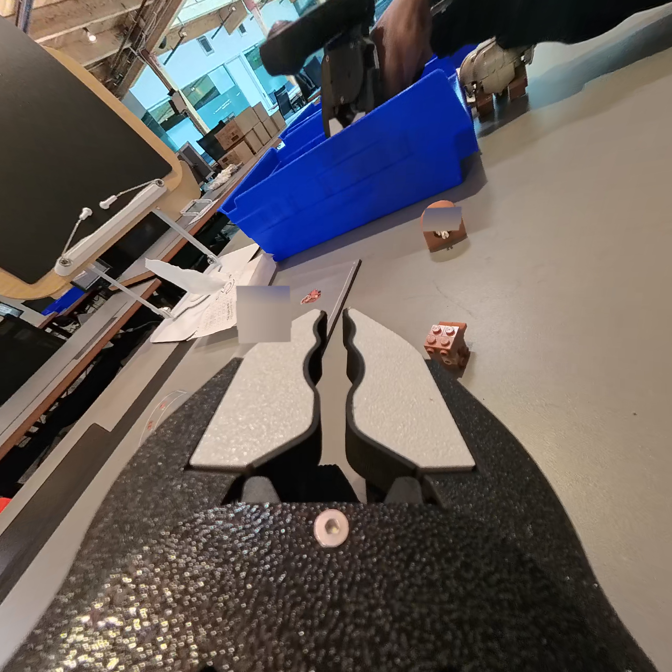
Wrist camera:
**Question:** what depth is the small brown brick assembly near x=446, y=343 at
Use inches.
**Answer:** 6

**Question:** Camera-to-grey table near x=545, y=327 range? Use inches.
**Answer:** 6

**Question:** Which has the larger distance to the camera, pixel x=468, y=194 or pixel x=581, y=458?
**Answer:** pixel x=468, y=194

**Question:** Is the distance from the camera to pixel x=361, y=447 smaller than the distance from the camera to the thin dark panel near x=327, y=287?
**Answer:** yep

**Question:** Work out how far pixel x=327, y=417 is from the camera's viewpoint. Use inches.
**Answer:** 8

